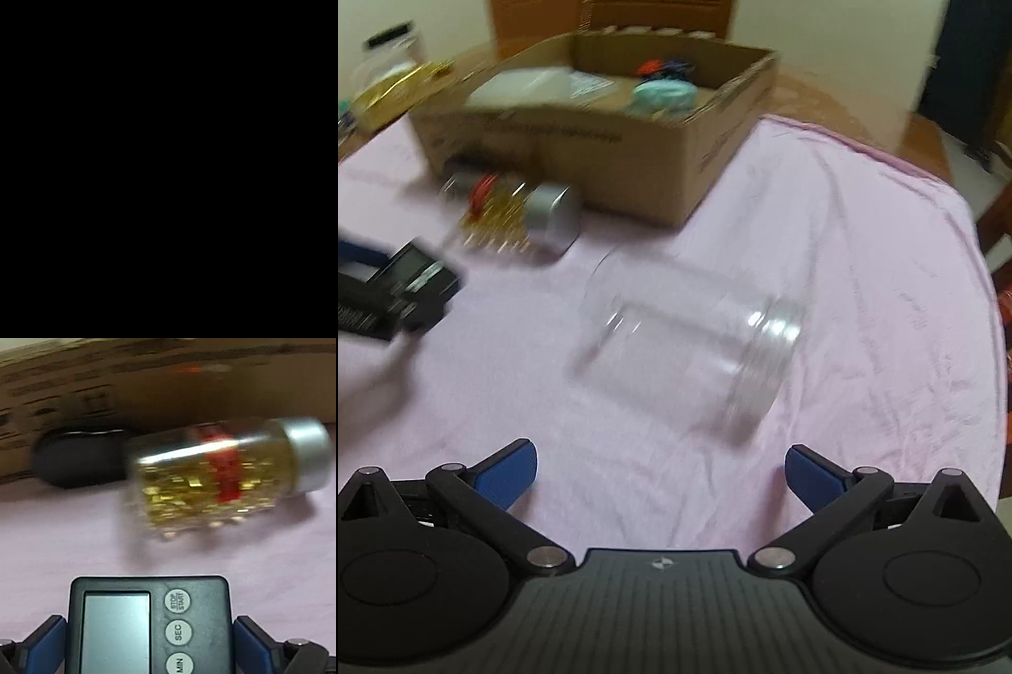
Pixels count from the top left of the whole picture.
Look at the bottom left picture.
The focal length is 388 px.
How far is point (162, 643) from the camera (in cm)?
14.1
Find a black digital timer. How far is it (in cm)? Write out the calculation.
Pixel: (148, 633)
Endpoints: (68, 636), (232, 634)
Span in pixels = √((232 - 68)² + (636 - 634)²) = 164 px
Real span ≈ 6.3 cm
Distance = focal length · real span / span in pixels = 388 · 6.3 / 164 = 14.9 cm
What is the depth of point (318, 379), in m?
0.18
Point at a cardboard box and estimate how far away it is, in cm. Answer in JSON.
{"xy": [155, 391], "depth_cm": 17.8}
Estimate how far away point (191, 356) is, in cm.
16.3
